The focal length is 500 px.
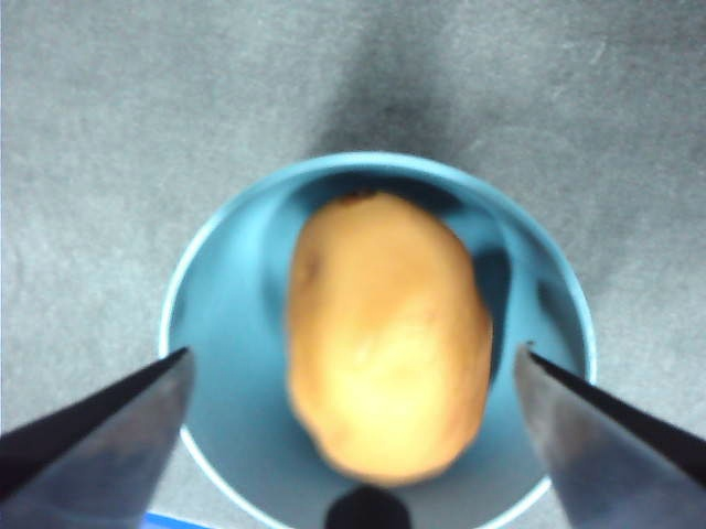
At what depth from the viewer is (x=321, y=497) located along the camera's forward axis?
16.2 centimetres

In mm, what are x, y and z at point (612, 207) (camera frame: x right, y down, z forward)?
(89, -19, 176)

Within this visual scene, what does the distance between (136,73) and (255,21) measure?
47mm

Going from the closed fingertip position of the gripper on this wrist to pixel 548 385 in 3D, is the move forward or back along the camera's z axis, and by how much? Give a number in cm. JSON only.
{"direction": "back", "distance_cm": 1.9}

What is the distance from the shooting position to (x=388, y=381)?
134 mm

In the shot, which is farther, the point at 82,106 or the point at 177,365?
the point at 82,106

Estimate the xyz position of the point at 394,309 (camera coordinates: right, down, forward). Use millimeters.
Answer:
(8, 12, 129)

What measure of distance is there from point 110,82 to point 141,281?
75 mm

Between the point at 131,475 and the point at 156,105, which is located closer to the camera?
the point at 131,475

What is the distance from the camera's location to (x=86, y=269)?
0.20 m

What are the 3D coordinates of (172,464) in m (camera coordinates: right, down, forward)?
(-0.083, 0.089, 0.219)

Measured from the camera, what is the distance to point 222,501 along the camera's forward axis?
223mm

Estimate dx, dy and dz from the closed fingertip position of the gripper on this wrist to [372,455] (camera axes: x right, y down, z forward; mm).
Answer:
(3, 29, 8)

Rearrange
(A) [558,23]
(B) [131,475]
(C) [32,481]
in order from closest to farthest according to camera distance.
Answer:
(C) [32,481] → (B) [131,475] → (A) [558,23]

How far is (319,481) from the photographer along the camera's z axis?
167mm

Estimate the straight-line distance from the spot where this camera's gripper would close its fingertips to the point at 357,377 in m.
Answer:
0.006

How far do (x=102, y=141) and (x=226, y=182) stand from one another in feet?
0.16

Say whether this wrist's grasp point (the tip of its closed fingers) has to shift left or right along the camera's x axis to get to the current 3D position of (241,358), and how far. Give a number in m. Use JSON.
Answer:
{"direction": "left", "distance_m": 0.041}

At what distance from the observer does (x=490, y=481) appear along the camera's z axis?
15.5 cm

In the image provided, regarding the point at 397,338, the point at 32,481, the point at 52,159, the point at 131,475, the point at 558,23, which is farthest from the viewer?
the point at 52,159

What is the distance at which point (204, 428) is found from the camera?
5.84 inches

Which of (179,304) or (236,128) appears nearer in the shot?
(179,304)

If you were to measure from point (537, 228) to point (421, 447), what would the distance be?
0.224 feet

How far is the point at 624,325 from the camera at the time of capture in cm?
18.6

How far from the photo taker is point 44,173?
0.624 ft

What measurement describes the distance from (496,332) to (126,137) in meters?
0.15

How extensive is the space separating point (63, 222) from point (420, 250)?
147 millimetres
